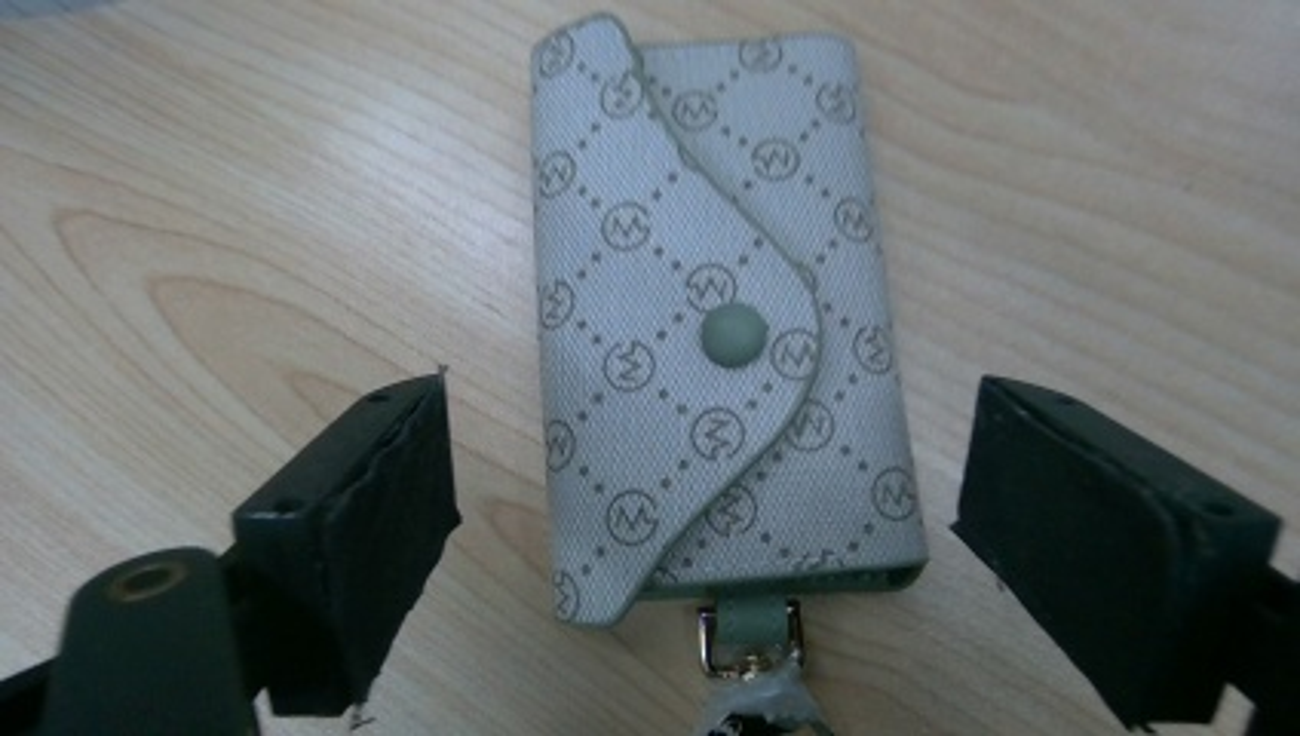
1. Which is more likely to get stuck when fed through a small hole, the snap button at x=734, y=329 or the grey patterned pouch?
the grey patterned pouch
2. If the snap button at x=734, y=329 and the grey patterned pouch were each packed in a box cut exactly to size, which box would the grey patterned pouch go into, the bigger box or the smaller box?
the bigger box
